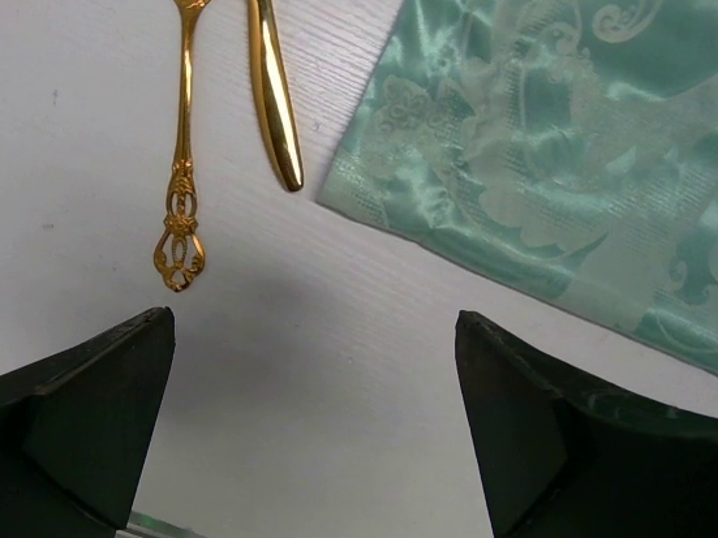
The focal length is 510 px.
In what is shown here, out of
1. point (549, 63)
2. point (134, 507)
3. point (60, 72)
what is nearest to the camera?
point (60, 72)

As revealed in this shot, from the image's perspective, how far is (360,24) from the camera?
0.246m

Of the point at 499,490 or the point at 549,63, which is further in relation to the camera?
the point at 549,63

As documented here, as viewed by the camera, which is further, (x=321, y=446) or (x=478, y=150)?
(x=321, y=446)

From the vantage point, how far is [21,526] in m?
0.077

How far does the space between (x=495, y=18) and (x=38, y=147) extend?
0.760 feet

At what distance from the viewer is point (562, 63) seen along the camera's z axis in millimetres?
256

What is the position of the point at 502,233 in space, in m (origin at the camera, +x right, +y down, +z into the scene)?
(0.073, -0.018, 0.265)

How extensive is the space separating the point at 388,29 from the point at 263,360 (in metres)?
0.180

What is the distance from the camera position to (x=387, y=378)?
0.932ft

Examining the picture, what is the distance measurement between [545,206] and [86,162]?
0.760 feet

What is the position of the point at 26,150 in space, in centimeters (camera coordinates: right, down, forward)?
(-16.3, -5.8, 23.9)

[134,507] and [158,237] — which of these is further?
[134,507]

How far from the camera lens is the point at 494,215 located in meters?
0.263

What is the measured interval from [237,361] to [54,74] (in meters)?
0.168

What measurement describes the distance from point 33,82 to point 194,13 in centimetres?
8.5

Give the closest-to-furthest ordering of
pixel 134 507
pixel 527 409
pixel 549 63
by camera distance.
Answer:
pixel 527 409
pixel 549 63
pixel 134 507

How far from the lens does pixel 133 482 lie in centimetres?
12.0

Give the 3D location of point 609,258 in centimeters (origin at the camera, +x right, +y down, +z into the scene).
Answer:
(13.2, -0.6, 27.6)

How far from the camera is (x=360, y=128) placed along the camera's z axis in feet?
0.816

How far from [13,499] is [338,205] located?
197 millimetres

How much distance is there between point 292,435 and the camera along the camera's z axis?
28.5 centimetres

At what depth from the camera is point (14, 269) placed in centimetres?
24.9
